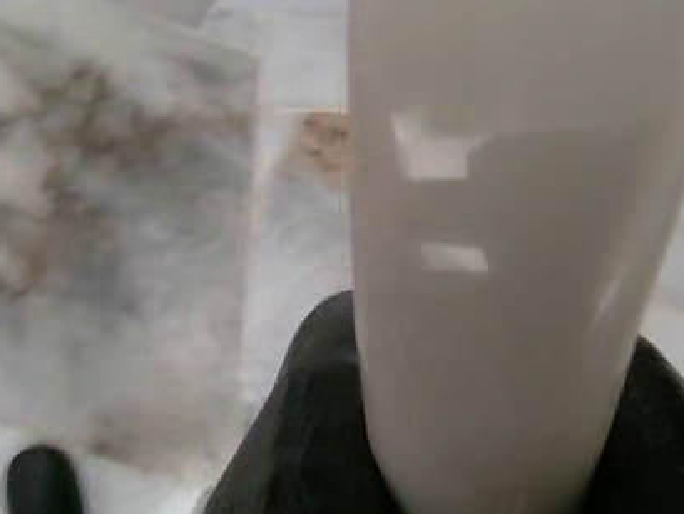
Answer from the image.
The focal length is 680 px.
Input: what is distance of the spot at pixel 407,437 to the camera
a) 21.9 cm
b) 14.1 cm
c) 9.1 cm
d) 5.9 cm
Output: d
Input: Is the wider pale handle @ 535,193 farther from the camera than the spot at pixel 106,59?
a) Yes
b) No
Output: b
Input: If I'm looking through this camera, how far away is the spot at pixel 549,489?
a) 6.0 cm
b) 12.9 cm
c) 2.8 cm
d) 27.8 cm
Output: a
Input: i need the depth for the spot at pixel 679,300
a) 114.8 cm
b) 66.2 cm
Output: b
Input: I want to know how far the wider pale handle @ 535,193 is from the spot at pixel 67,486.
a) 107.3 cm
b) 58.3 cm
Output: b
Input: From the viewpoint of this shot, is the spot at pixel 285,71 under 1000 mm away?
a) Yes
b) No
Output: a
